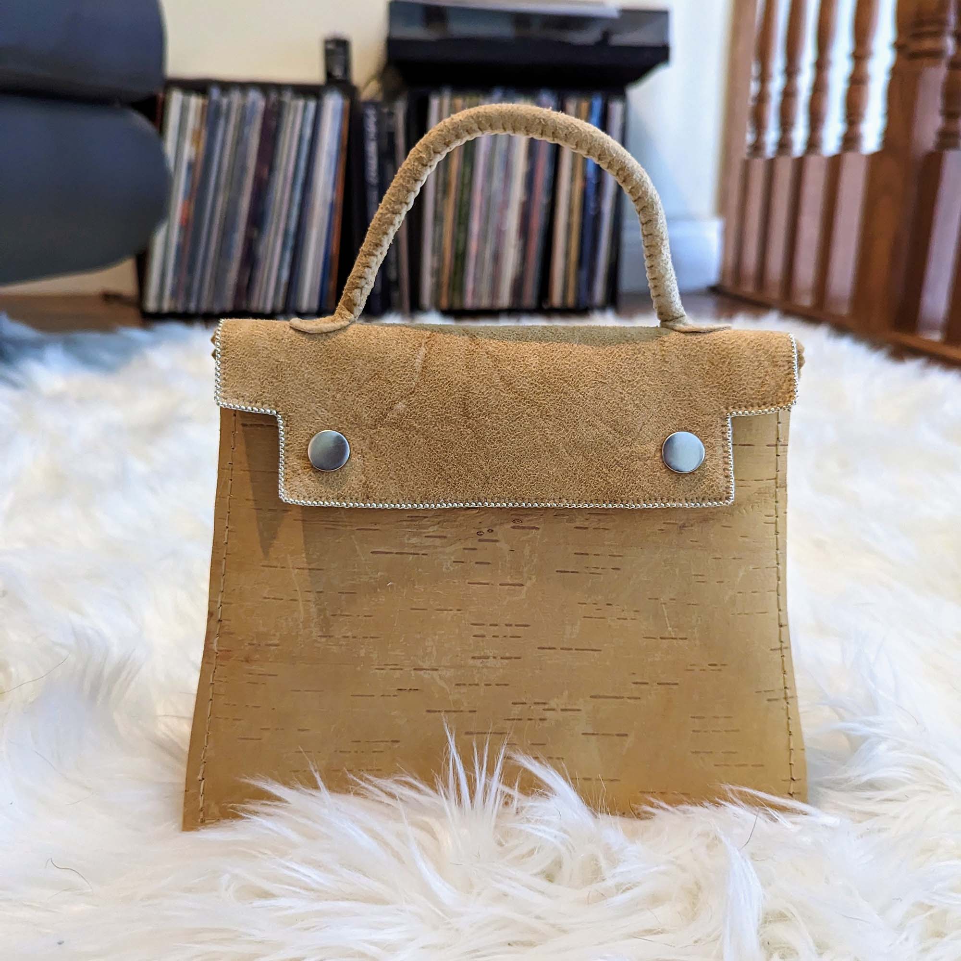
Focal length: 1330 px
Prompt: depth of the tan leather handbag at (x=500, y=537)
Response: The image puts the tan leather handbag at (x=500, y=537) at a depth of 486 mm.

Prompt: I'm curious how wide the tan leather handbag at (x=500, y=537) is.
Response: The width across the tan leather handbag at (x=500, y=537) works out to 232 mm.

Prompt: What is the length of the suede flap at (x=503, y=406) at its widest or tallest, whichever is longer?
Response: A ruler laid along the suede flap at (x=503, y=406) would read about 203 mm.

